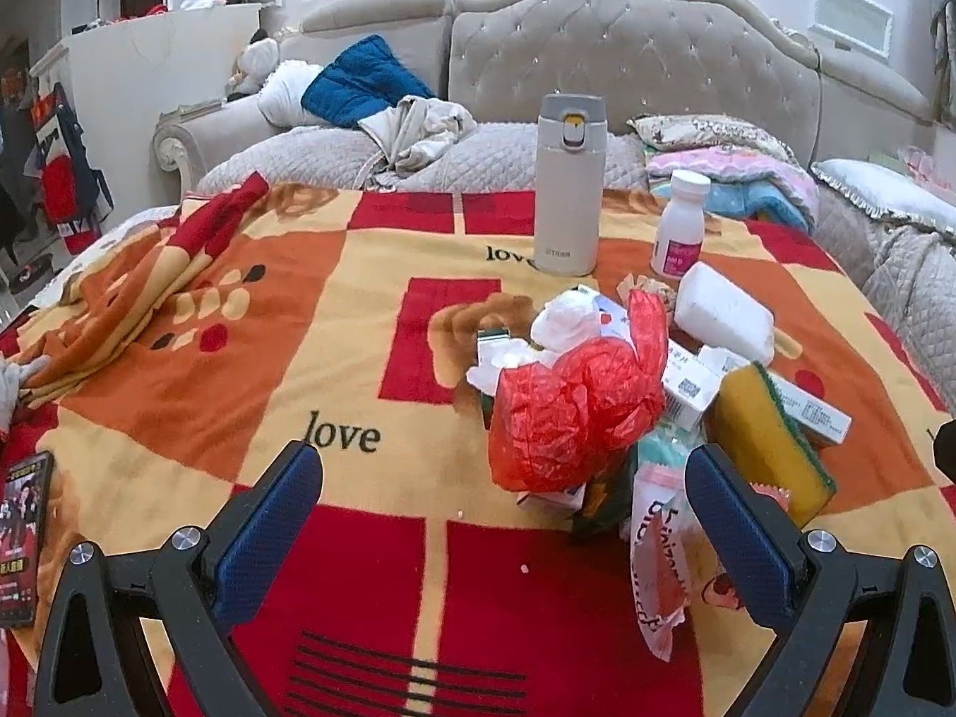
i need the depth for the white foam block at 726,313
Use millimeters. The depth is 294 mm.
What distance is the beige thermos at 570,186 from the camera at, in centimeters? Approximately 36.4 cm.
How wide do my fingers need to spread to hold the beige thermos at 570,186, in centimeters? Around 6.1 cm, I'd say.
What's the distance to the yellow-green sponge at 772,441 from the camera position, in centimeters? Roughly 18.8 cm from the viewpoint.
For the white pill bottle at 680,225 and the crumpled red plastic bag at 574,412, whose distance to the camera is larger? It's the white pill bottle.
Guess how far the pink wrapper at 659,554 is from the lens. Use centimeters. Somewhere near 15.5 cm.
